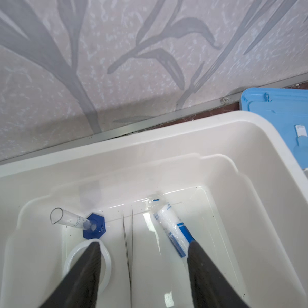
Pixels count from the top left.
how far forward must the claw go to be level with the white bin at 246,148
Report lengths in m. I'd say 0.125 metres.
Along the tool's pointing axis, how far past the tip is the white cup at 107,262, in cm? 9.8 centimetres.
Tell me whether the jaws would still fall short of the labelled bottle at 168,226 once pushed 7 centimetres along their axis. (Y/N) Y
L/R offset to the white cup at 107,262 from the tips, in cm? Just about 5.2 centimetres to the left.
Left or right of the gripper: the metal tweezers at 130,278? Going by the photo, left.
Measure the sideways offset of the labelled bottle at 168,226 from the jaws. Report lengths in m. 0.040 metres to the right, roughly.
